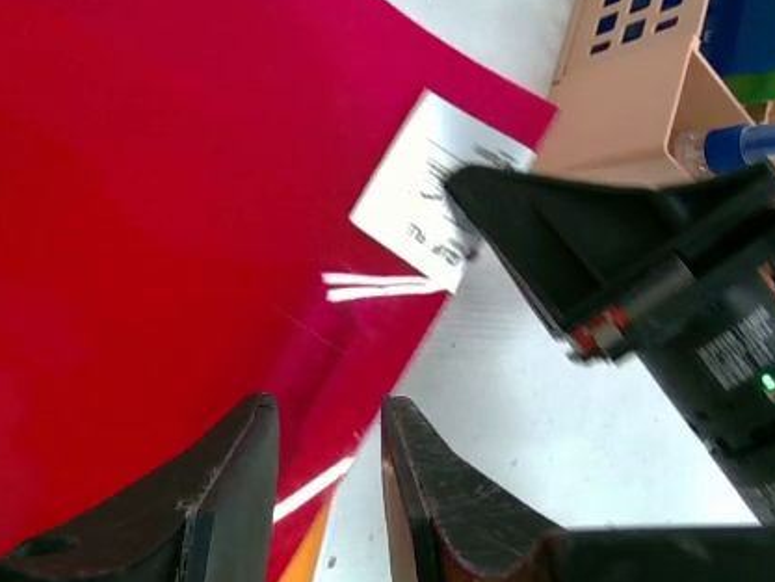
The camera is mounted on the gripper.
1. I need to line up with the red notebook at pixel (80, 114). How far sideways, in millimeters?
Should be 91 millimeters left.
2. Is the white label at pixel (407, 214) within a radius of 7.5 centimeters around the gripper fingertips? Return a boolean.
false
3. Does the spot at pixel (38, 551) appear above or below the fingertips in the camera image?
The spot at pixel (38, 551) appears below the fingertips in the camera image.
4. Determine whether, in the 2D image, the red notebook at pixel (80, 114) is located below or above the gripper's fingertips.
The red notebook at pixel (80, 114) appears above the gripper's fingertips in the 2D image.
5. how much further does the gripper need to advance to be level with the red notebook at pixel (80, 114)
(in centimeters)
Approximately 13.9 centimeters.
